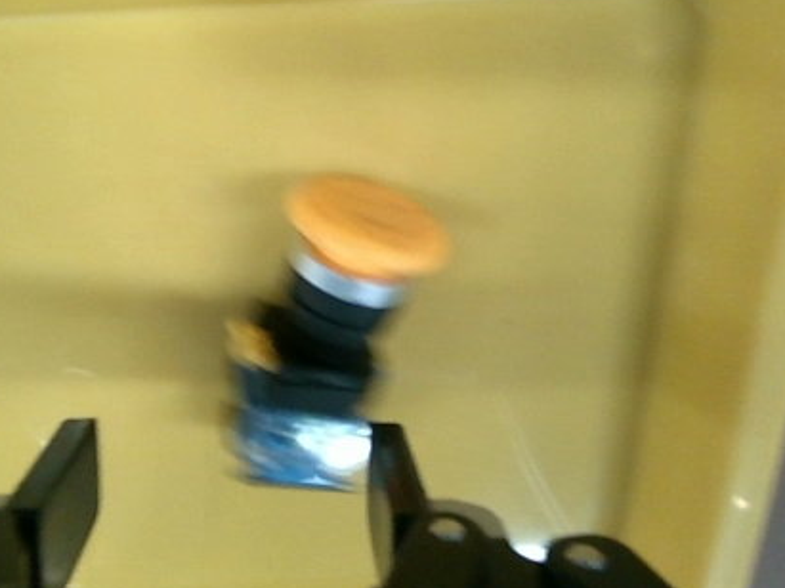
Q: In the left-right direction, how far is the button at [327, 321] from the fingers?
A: 2.1 centimetres to the right
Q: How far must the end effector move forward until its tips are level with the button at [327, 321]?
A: 1.9 centimetres
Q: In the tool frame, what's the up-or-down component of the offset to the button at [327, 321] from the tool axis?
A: 2.6 centimetres up
